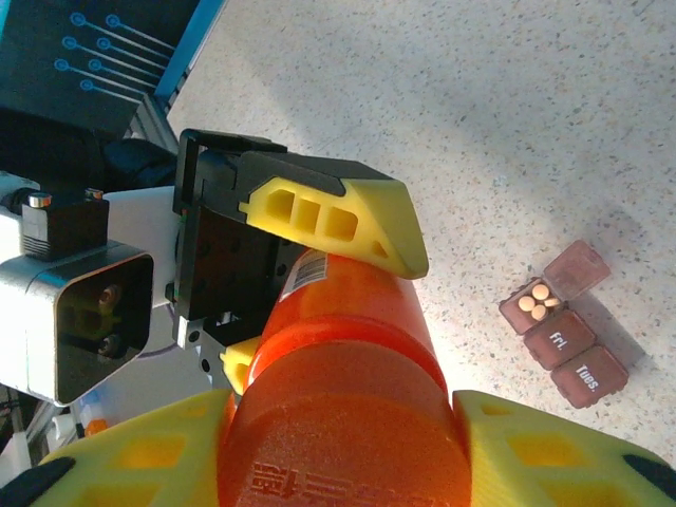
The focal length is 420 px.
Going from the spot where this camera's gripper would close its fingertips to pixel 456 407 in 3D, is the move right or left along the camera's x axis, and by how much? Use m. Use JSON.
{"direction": "right", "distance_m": 0.022}

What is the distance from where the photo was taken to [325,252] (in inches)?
5.58

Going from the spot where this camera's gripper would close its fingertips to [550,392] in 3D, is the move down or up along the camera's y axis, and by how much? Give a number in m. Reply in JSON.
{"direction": "down", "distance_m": 0.064}

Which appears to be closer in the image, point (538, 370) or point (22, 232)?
point (22, 232)

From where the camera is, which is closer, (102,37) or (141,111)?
(102,37)

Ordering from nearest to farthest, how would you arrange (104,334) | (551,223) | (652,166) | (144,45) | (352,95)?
(104,334), (652,166), (551,223), (352,95), (144,45)

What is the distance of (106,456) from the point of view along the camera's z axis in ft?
0.210

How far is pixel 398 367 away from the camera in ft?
0.275

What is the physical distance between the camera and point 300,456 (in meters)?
0.075

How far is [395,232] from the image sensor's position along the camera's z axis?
0.134m

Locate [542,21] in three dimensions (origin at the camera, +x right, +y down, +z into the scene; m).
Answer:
(0.155, -0.180, 0.312)

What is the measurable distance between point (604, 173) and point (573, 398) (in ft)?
0.508

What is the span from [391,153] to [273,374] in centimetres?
33.5

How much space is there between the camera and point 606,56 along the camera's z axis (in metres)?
0.286

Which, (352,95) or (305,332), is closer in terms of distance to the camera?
(305,332)

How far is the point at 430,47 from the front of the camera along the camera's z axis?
370 millimetres

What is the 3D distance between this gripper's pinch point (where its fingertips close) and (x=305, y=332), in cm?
2.0

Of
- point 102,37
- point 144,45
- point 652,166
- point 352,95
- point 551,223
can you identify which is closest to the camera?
point 652,166

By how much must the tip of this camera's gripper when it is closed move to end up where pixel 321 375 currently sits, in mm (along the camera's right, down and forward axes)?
(-5, -12, -14)

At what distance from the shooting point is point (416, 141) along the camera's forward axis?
14.74 inches

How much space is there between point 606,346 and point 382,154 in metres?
0.243

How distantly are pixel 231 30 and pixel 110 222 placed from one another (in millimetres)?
505

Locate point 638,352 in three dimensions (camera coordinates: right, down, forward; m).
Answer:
(0.196, 0.062, 0.268)

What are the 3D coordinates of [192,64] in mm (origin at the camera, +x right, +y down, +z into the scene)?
(-221, -291, 618)

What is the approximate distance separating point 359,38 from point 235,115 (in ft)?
0.658

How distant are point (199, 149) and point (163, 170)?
0.061 meters

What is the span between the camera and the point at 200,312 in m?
0.172
